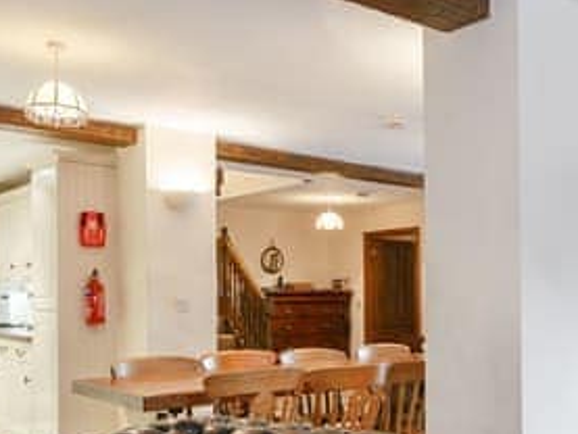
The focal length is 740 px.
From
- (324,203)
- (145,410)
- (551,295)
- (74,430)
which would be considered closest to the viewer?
(551,295)

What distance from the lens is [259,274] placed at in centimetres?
1027

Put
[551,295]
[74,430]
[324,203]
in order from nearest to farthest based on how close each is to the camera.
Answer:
[551,295] → [74,430] → [324,203]

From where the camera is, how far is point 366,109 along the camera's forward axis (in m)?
5.03

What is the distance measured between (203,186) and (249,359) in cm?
161

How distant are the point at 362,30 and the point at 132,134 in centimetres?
269

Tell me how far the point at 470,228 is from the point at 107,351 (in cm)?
380

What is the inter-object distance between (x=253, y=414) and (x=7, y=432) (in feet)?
13.0

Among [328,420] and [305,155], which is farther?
[305,155]

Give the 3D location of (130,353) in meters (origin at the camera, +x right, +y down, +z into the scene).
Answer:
(-1.17, 1.05, 5.79)

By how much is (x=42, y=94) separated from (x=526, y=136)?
2.44 m

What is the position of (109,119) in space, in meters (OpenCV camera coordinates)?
(-1.23, -0.66, 5.62)

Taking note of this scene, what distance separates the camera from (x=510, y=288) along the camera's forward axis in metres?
2.73

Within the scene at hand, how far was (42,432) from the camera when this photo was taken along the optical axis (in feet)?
19.6

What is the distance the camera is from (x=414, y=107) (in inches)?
194

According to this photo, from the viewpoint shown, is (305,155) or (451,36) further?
(305,155)

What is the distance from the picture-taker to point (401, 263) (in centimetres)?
1003

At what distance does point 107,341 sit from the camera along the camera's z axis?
5946 millimetres

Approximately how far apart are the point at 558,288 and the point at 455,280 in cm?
42

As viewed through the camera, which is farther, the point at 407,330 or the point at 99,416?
the point at 407,330

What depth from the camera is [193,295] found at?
5742 millimetres

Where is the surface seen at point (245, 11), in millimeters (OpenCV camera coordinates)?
(-170, -889, 3439)

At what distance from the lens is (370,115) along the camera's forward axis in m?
5.19
